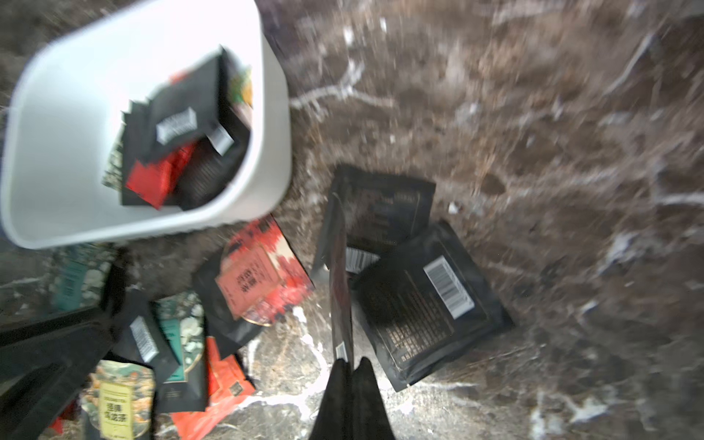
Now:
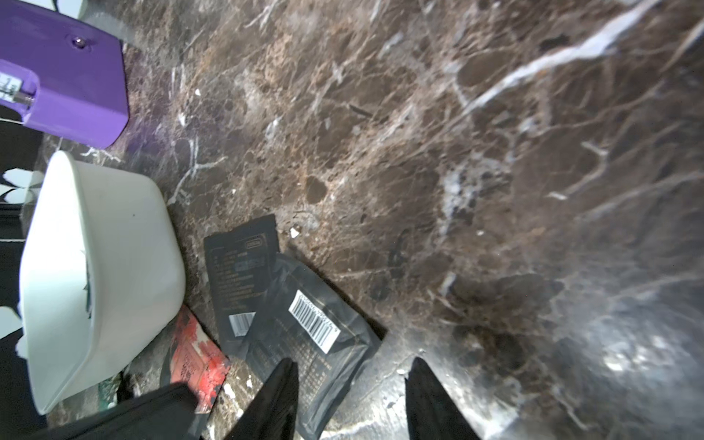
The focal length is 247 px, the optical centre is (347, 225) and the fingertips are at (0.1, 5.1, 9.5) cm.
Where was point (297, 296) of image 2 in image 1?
[438, 261]
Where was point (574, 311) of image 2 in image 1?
[671, 358]
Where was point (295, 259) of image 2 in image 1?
[450, 231]
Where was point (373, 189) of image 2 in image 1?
[552, 213]
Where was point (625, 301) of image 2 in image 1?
out of view
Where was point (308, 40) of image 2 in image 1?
[539, 68]
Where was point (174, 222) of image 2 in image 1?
[289, 125]
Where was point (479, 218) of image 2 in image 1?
[631, 274]
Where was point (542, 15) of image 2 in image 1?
out of view
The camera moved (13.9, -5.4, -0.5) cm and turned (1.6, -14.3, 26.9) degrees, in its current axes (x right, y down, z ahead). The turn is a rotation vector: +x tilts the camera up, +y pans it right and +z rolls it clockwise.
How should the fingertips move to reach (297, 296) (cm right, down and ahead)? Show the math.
Match in image 1: (438, 261)
Lens distortion: small
Without the rotation = (438, 261) rotated by (-1.6, 14.3, -26.9) degrees = (525, 206)
Parallax in x = 525 - 297 = 228 px
Pixels from centre = 525 - 347 = 178 px
Depth = (focal length * move right - pixels from centre * move ahead) / parallax = (247 * 13.9 - 178 * (-0.5)) / 228 = (3433.3 - (-89)) / 228 = 3522.3 / 228 = 15.4 cm
Right of the camera: about -3.1 cm
Down from the camera: about 4.1 cm
From the fingertips = (right, down, depth) - fingertips = (-3.1, 4.1, 15.4) - (0.1, 5.1, 9.5) = (-3.2, -1.0, 5.9) cm
Between the fingers? no
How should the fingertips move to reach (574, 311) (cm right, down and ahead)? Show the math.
Match in image 1: (671, 358)
Lens distortion: small
Without the rotation = (671, 358) rotated by (-1.6, 14.3, -26.9) degrees = (990, 168)
Parallax in x = 990 - 574 = 416 px
Pixels from centre = 990 - 347 = 643 px
Depth = (focal length * move right - pixels from centre * move ahead) / parallax = (247 * 13.9 - 643 * (-0.5)) / 416 = (3433.3 - (-321.5)) / 416 = 3754.8 / 416 = 9.0 cm
Right of the camera: about 8.3 cm
Down from the camera: about 2.9 cm
From the fingertips = (right, down, depth) - fingertips = (8.3, 2.9, 9.0) - (0.1, 5.1, 9.5) = (8.2, -2.2, -0.5) cm
Between the fingers? no
